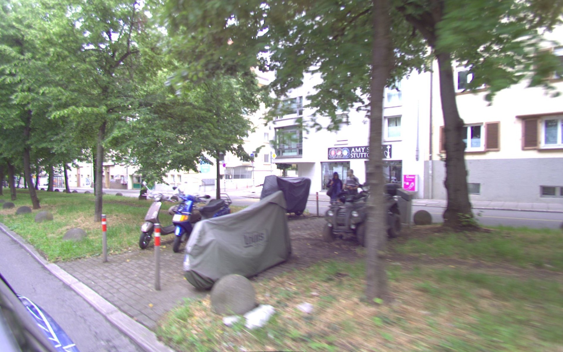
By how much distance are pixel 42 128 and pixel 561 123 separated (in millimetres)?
22352

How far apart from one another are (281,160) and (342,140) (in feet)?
15.7

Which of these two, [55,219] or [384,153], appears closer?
[384,153]

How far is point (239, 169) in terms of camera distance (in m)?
37.8

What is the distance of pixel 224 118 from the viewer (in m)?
12.5

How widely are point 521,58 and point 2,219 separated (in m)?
14.5

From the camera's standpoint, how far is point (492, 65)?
8.91 feet

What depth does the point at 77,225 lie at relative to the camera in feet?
27.3

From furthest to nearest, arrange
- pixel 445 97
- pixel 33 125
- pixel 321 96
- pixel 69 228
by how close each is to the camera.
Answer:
pixel 33 125 > pixel 69 228 > pixel 445 97 > pixel 321 96

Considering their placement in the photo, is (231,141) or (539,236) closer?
(539,236)

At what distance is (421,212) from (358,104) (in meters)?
4.74

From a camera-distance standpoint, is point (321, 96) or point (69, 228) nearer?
point (321, 96)

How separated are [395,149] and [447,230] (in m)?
11.9

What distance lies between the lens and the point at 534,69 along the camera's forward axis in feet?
8.21

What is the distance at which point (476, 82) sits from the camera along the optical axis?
2.95 metres

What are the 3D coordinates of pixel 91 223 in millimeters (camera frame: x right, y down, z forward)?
(-5477, 1375, 8614)

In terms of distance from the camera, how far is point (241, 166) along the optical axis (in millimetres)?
35762

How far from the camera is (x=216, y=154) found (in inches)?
424

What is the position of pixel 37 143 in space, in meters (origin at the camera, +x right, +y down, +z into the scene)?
(-9.85, -1.24, 12.01)

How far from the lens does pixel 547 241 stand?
481 centimetres

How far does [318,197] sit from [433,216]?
3.59 m

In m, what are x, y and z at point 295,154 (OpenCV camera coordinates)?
(1.35, -1.50, 21.62)

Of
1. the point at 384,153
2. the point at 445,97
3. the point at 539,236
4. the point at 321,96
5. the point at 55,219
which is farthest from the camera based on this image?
the point at 55,219
